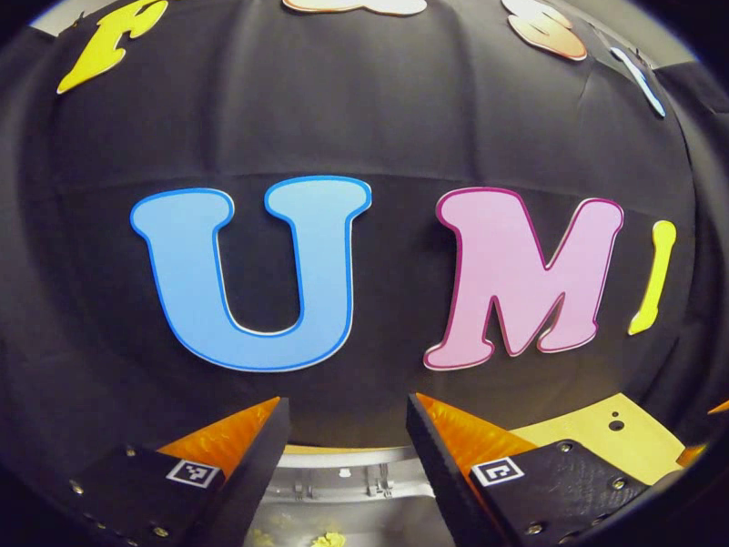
**Looking at this photo, is the spot at pixel (299,278) farther from the camera than the spot at pixel (512,376)? Reply YES or NO.**
NO

**Could you estimate how far the spot at pixel (186,389) is from the camera? Reply in plain English.**
The distance between the lens and the spot at pixel (186,389) is 16.7 inches.

**i need the depth for the spot at pixel (440,318)
Reply in plain English.**
The spot at pixel (440,318) appears at a camera distance of 16.1 inches.

